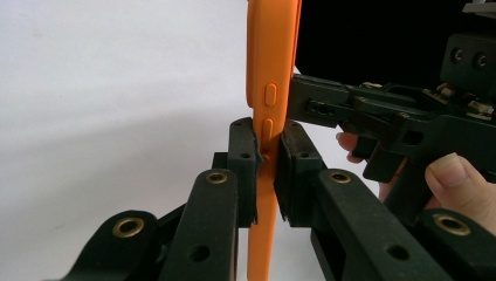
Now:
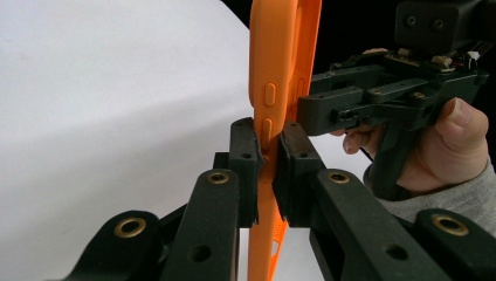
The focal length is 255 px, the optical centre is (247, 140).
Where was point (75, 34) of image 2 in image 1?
[92, 15]
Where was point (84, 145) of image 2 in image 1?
[89, 134]
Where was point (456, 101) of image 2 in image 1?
moved
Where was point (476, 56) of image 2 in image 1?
out of view
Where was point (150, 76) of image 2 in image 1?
[165, 67]
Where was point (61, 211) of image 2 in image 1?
[57, 203]
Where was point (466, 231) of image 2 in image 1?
on the gripper
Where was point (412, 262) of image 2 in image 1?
on the gripper
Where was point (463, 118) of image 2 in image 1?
moved
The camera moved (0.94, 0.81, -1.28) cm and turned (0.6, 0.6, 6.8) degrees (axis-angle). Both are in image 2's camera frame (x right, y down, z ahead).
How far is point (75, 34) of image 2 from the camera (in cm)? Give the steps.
Match in image 1: (92, 15)
Lens distortion: small
Without the rotation = (92, 15) rotated by (-0.6, -0.6, -6.8) degrees = (75, 37)
Disparity in y = 37 − 34 = 3 px, too small to triangulate
Estimated depth ≈ 26.6 cm
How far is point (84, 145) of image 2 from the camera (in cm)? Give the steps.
Match in image 1: (89, 134)
Lens distortion: small
Without the rotation = (89, 134) rotated by (-0.6, -0.6, -6.8) degrees = (86, 156)
Disparity in y = 156 − 145 = 11 px
Pixels from centre = 156 − 140 = 16 px
Depth = (focal length × move down − pixels from centre × move ahead) / disparity = (255 × 0.81 − 16 × (-1.28)) / 11 = (206.55 − (-20.48)) / 11 = 227.03 / 11 = 20.6 cm
